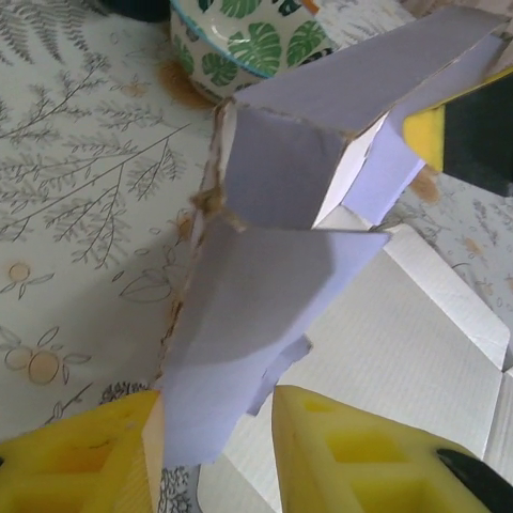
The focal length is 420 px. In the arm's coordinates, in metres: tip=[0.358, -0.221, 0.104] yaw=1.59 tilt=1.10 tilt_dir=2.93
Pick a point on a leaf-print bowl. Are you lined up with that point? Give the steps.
Leaf-print bowl: pixel (232, 43)
Spot straight below the gripper: (127, 462)
Gap right in the image ≈ 0.044 m
Gap up in the image ≈ 0.286 m
Image right, in the arm's axes = (cos(yaw), sin(yaw)) = (cos(1.59), sin(1.59)) = (-0.019, 1.000)
Image up, in the arm's axes = (-sin(yaw), cos(yaw)) = (-1.000, -0.019)
Move = gap right × image right + gap up × image up = 0.044 × (-0.019, 1.000) + 0.286 × (-1.000, -0.019) = (-0.287, 0.039) m
New position = tip + move = (0.358, -0.221) + (-0.287, 0.039) = (0.071, -0.182) m
Length of the move = √((-0.287)² + 0.039²) = 0.290 m
Lined up (within 0.02 m)? 0.290 ≥ 0.02, so no
